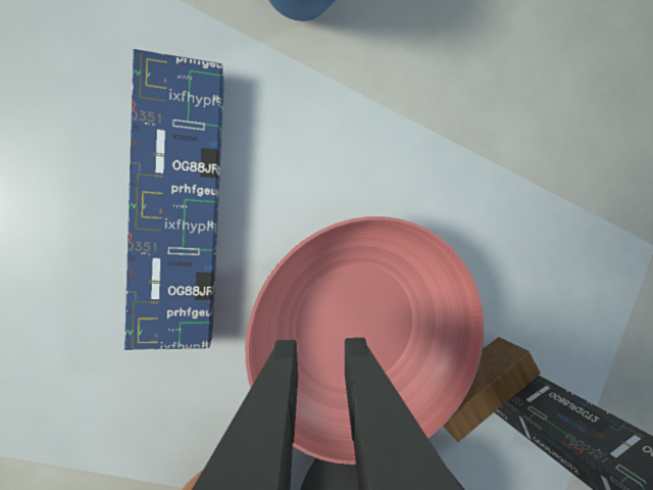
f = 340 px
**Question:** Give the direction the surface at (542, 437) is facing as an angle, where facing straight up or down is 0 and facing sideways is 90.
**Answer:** about 90°

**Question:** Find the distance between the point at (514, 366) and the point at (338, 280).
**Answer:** about 129 millimetres

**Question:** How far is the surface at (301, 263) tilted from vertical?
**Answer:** about 49°

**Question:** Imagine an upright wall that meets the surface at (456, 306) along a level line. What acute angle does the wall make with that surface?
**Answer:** about 39°

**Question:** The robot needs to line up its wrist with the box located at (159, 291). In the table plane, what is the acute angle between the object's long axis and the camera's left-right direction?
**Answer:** about 86°

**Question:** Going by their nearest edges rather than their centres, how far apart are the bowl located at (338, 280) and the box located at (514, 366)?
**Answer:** about 8 millimetres

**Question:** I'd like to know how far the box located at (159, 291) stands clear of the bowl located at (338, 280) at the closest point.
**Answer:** about 23 millimetres

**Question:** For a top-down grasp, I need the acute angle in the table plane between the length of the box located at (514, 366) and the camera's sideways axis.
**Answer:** about 33°

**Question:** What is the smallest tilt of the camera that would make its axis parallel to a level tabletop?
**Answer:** about 76°

